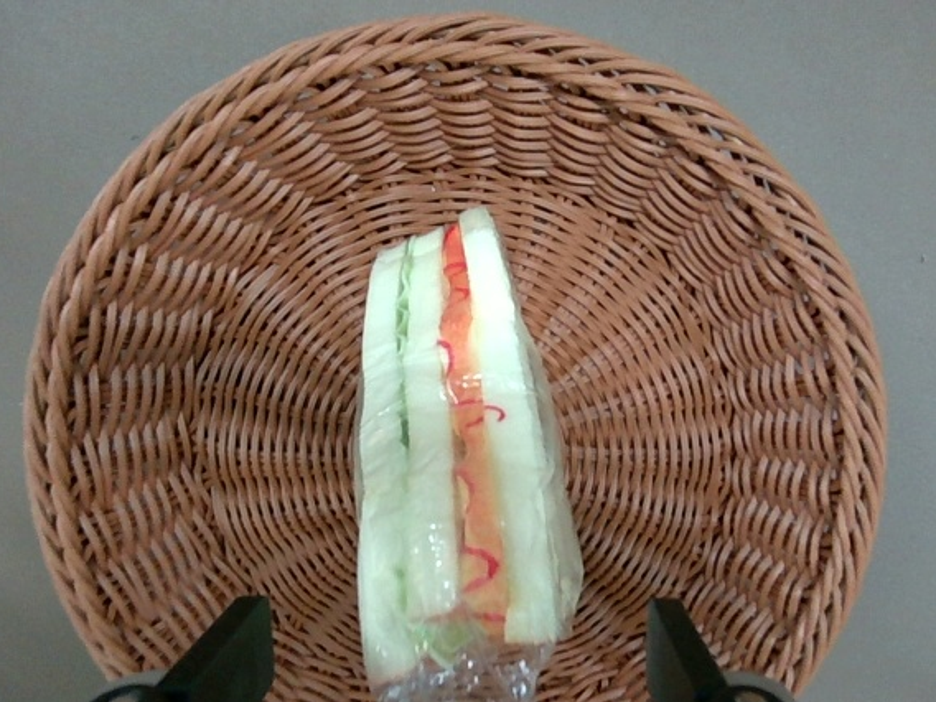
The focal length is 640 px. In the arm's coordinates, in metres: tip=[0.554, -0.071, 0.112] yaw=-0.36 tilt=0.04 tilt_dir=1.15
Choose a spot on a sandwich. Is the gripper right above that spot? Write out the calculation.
Sandwich: at (450, 478)
Spot straight below the gripper: (464, 608)
Error right in the image ≈ -0.002 m
Error up in the image ≈ 0.034 m
Image right, in the arm's axes = (cos(yaw), sin(yaw)) = (cos(-0.36), sin(-0.36)) = (0.936, -0.352)
Image up, in the arm's axes = (-sin(yaw), cos(yaw)) = (0.352, 0.936)
Move = error right × image right + error up × image up = -0.002 × (0.936, -0.352) + 0.034 × (0.352, 0.936) = (0.010, 0.033) m
Goal = tip + move = (0.554, -0.071) + (0.010, 0.033) = (0.564, -0.038) m
Length of the move = √(0.010² + 0.033²) = 0.034 m
Lined up (within 0.02 m)? 0.034 ≥ 0.02, so no
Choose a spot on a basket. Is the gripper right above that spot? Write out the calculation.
Basket: at (178, 330)
Spot straight below the gripper: (464, 608)
Error right in the image ≈ -0.113 m
Error up in the image ≈ 0.072 m
Image right, in the arm's axes = (cos(yaw), sin(yaw)) = (cos(-0.36), sin(-0.36)) = (0.936, -0.352)
Image up, in the arm's axes = (-sin(yaw), cos(yaw)) = (0.352, 0.936)
Move = error right × image right + error up × image up = -0.113 × (0.936, -0.352) + 0.072 × (0.352, 0.936) = (-0.080, 0.107) m
Goal = tip + move = (0.554, -0.071) + (-0.080, 0.107) = (0.474, 0.036) m
Length of the move = √((-0.080)² + 0.107²) = 0.134 m
Lined up (within 0.02 m)? 0.134 ≥ 0.02, so no
